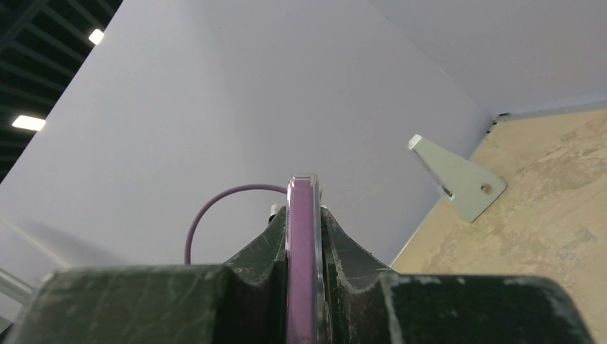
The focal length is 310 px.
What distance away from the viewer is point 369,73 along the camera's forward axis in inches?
31.28

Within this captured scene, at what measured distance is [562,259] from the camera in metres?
0.437

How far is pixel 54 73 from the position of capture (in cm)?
248.5

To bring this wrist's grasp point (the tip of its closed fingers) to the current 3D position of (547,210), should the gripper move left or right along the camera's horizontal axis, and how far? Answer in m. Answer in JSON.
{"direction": "right", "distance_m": 0.396}

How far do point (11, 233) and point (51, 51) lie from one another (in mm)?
2183

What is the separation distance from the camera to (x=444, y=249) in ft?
2.146

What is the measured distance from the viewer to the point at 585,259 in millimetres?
412

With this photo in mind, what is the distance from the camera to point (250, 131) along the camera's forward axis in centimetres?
80.1

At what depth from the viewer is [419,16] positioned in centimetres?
70.7

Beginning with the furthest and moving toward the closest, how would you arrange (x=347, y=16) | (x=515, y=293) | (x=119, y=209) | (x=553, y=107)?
1. (x=119, y=209)
2. (x=347, y=16)
3. (x=553, y=107)
4. (x=515, y=293)

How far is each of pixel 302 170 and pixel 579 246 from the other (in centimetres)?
56.5

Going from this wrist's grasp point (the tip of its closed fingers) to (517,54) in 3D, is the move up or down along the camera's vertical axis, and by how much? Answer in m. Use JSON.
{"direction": "up", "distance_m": 0.271}

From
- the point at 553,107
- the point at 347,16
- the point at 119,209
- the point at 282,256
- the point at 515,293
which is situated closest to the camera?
the point at 515,293

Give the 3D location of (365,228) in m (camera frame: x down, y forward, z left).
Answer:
(0.140, 0.837, -0.151)

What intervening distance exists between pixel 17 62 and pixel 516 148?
3.031m

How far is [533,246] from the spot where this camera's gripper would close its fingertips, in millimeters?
500

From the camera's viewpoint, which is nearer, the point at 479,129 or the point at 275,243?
the point at 275,243

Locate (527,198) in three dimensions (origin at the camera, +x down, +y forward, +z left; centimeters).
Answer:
(4.0, 55.8, -39.6)

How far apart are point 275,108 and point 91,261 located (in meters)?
0.659

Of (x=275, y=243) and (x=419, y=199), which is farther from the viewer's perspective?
(x=419, y=199)

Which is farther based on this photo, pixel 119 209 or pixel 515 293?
pixel 119 209

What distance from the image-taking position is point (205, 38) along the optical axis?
0.769m

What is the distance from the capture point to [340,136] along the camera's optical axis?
0.809m

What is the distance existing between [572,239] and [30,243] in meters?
1.212

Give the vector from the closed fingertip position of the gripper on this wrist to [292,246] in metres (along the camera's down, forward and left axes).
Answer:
(-0.004, -0.048, 0.003)

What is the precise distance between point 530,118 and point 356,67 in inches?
16.42

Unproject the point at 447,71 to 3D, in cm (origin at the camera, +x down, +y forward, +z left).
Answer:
(-27.5, 80.9, -36.1)
